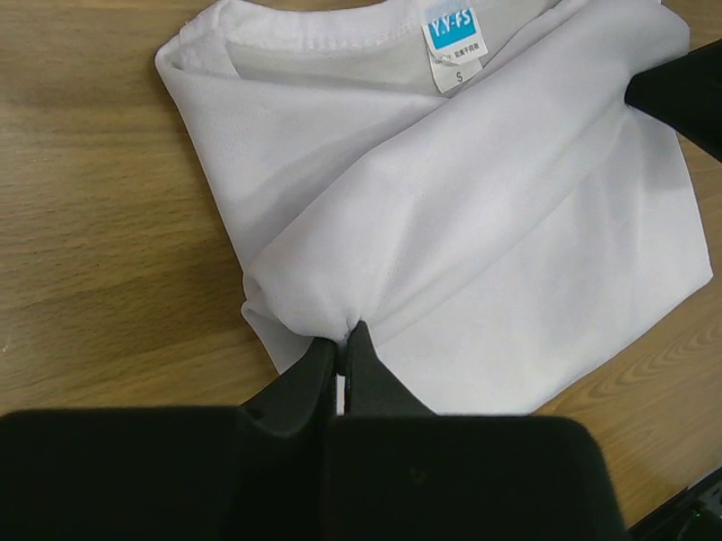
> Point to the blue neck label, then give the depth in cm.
(x=456, y=32), 17.1 centimeters
